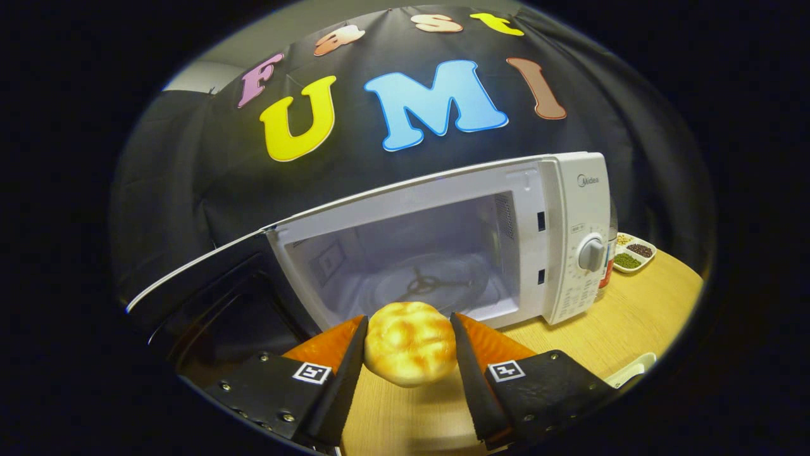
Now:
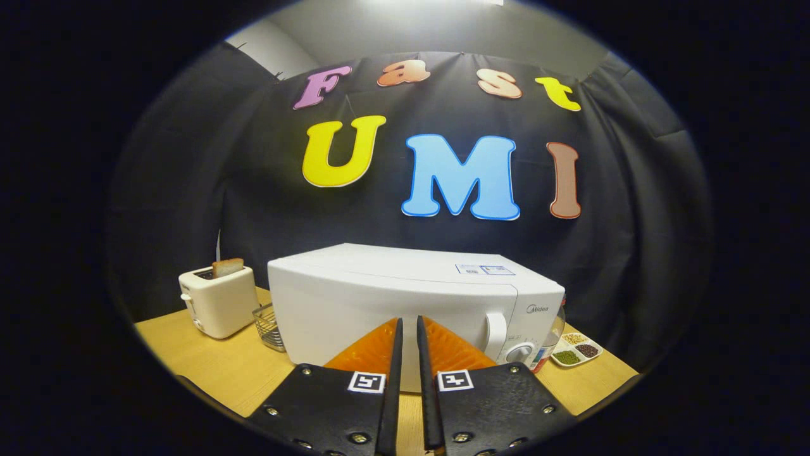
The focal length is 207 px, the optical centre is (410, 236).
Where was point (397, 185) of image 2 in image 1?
[370, 129]
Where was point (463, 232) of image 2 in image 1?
[457, 149]
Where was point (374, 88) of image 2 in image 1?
[313, 60]
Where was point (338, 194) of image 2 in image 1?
[314, 160]
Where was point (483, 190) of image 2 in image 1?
[461, 106]
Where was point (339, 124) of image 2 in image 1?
[289, 98]
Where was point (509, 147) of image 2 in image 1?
[471, 66]
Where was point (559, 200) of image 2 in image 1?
[540, 104]
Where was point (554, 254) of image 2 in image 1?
hidden
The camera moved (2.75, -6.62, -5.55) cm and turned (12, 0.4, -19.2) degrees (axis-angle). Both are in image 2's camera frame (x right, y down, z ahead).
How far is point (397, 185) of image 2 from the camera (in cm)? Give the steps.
Same point in image 1: (370, 129)
Lens distortion: too large to triangulate
Depth ≈ 57.4 cm
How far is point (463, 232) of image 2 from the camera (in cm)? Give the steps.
Same point in image 1: (457, 149)
Lens distortion: too large to triangulate
Depth ≈ 55.3 cm
